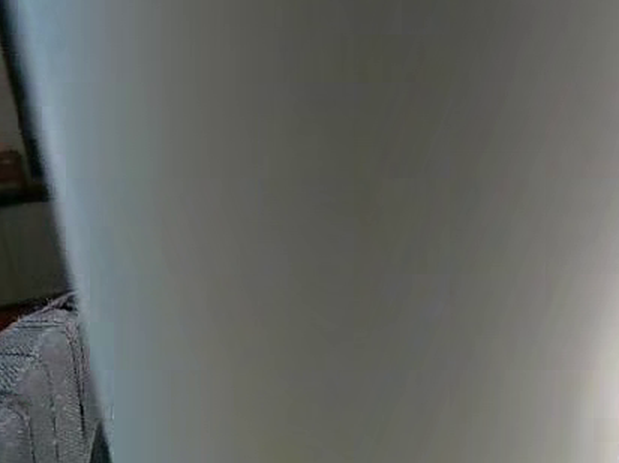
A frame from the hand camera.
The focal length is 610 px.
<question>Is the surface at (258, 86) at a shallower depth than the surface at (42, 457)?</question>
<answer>Yes.</answer>
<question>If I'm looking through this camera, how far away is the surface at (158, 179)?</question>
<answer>About 1.8 inches.</answer>
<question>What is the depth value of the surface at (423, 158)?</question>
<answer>About 1.6 inches.</answer>
